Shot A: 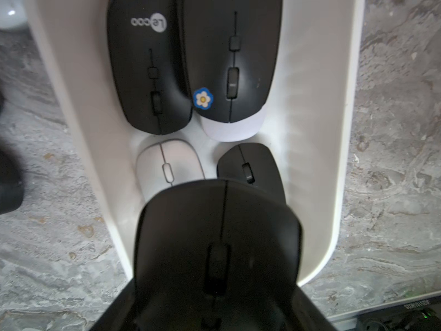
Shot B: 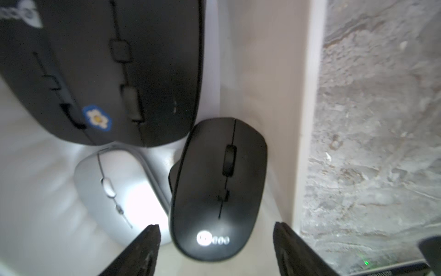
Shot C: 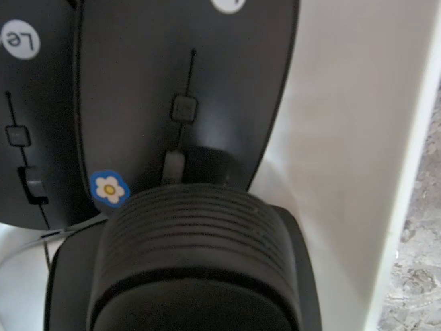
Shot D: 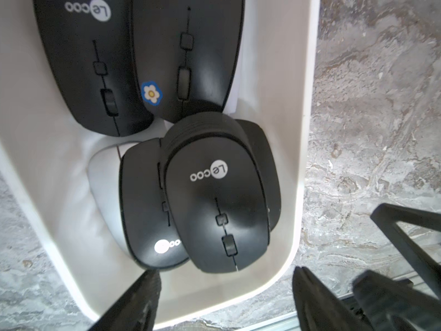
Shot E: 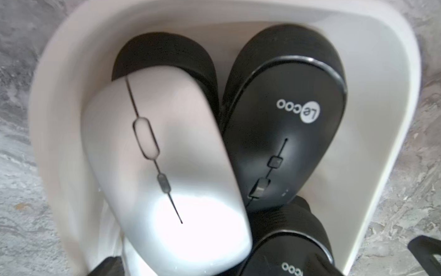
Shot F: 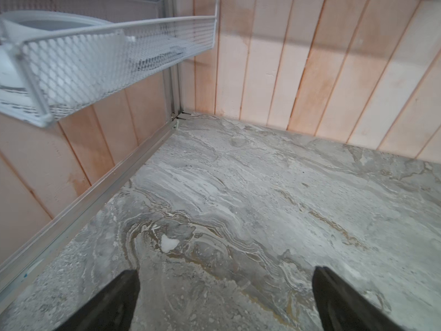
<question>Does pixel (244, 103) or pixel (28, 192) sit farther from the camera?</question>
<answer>Pixel (244, 103).</answer>
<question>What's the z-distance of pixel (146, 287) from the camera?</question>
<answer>17.4 centimetres.</answer>
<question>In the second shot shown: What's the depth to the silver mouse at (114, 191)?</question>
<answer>11.6 centimetres.</answer>
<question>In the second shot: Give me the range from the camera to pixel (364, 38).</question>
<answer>11.5 centimetres.</answer>
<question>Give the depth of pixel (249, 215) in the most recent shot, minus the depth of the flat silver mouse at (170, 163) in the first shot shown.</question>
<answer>8.7 centimetres.</answer>
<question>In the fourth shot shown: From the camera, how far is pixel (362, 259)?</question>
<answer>29.4 centimetres.</answer>
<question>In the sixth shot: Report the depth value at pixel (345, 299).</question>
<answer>6.8 centimetres.</answer>
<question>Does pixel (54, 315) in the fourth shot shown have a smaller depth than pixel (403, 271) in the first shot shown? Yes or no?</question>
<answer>Yes.</answer>
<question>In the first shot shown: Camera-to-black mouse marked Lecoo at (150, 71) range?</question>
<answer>11.9 centimetres.</answer>
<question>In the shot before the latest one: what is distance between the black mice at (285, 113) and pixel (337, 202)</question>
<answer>9.7 centimetres.</answer>
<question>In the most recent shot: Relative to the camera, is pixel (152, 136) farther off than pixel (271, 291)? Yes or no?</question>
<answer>Yes.</answer>
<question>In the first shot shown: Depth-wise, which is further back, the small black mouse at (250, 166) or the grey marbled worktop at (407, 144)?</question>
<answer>The grey marbled worktop.</answer>
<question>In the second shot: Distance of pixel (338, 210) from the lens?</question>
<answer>19.4 centimetres.</answer>
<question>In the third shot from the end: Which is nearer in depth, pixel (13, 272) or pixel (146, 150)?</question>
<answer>Pixel (146, 150).</answer>
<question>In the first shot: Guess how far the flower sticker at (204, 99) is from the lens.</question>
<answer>11.2 centimetres.</answer>
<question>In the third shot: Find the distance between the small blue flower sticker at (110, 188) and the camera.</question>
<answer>7.8 centimetres.</answer>
